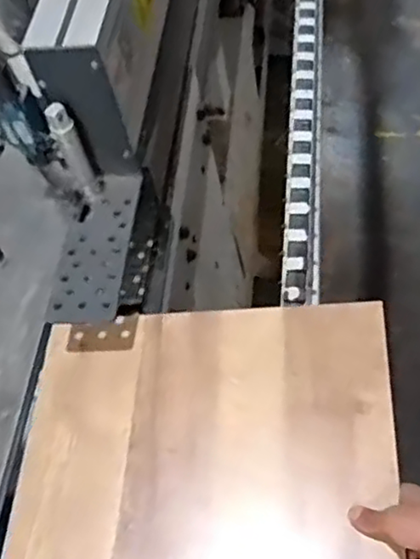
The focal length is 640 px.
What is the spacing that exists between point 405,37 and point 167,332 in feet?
6.956

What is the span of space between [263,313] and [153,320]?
0.131 metres

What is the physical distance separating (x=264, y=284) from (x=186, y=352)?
3.902ft

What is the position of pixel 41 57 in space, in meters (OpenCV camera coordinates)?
(-0.166, -0.220, 0.737)

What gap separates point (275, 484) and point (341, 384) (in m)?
0.132

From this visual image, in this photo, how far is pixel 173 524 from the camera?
2.038ft

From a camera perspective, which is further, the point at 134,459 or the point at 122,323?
the point at 122,323

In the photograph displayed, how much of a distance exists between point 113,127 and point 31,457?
38.6cm

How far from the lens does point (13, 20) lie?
0.906 metres

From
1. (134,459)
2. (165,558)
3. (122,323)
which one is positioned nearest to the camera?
(165,558)

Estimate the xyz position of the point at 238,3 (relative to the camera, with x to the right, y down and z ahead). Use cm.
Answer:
(8.4, -66.0, 169.9)

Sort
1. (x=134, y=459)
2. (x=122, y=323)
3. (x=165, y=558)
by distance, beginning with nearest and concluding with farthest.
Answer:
(x=165, y=558)
(x=134, y=459)
(x=122, y=323)

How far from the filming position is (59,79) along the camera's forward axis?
758 millimetres

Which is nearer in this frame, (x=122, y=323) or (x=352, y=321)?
(x=352, y=321)

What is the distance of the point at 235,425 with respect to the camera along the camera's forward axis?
0.671 m

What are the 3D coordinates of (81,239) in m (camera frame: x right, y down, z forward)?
(-0.149, -0.042, 0.818)

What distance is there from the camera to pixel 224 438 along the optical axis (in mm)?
665

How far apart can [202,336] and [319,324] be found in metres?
0.135

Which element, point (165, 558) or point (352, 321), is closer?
point (165, 558)

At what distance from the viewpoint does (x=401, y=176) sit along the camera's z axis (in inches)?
82.10

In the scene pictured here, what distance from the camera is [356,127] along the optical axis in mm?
2318

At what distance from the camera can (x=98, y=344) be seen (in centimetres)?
78.2

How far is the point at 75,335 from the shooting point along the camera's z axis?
0.791 metres
